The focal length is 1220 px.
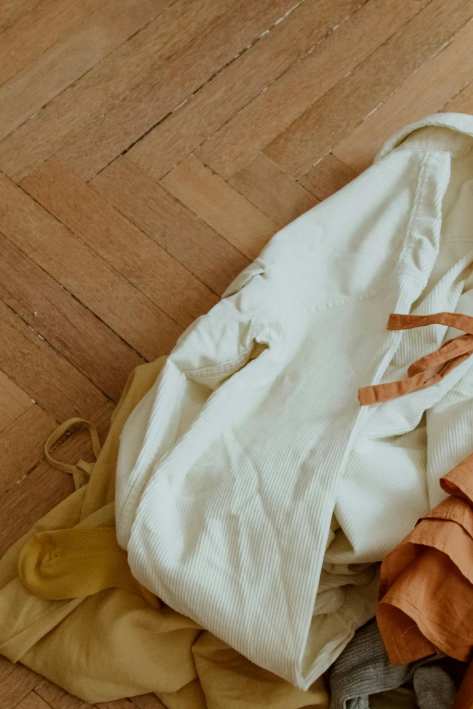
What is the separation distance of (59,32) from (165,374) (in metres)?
0.59

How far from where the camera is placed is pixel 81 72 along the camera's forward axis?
5.20 ft

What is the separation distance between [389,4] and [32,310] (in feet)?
1.99

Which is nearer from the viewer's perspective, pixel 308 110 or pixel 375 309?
pixel 375 309

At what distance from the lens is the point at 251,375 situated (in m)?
1.23

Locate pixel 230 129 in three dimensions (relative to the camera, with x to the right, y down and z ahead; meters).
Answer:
(-0.01, -0.27, 1.54)

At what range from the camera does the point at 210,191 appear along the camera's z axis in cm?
150

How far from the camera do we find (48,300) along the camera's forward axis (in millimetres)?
1449

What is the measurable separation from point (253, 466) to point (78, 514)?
0.22 metres

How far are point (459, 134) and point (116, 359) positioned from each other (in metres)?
0.46

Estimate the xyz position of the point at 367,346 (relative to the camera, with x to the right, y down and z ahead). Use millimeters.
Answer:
(133, -8, 1239)

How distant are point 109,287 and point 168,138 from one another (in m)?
0.22

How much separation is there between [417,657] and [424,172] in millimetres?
539

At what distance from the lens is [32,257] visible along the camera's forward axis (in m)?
1.48

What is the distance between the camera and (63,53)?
160cm

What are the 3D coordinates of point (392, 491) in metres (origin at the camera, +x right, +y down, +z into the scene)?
(0.15, 0.13, 1.16)

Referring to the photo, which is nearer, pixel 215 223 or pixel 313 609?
pixel 313 609

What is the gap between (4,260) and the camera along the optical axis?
4.84 feet

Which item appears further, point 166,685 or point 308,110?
point 308,110

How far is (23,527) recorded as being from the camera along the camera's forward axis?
132 centimetres

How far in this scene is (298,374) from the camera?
1.24 meters
